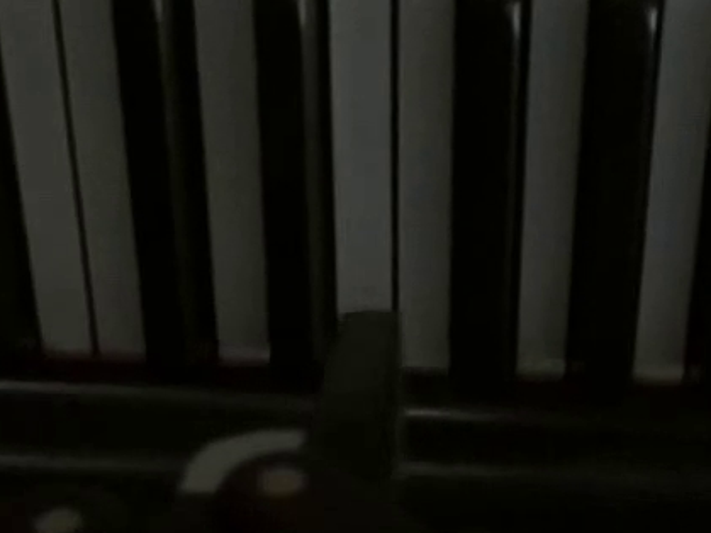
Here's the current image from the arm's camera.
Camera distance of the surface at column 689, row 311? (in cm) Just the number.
27.4
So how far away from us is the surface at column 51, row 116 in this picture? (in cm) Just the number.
27.4
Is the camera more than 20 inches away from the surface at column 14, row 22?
no
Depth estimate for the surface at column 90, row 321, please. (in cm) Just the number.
29.6
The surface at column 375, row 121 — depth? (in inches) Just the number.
10.4
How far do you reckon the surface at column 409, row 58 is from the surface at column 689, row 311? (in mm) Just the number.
85
